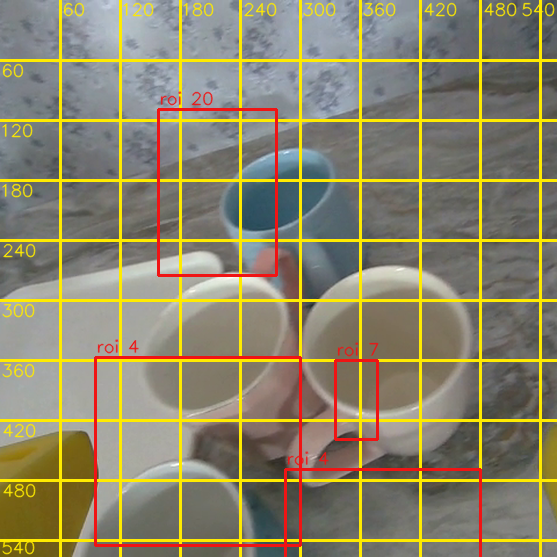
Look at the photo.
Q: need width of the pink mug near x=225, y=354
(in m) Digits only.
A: 0.081
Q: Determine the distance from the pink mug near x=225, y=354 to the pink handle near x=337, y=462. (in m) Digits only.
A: 0.094
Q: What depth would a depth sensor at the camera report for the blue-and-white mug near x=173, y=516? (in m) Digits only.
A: 0.225
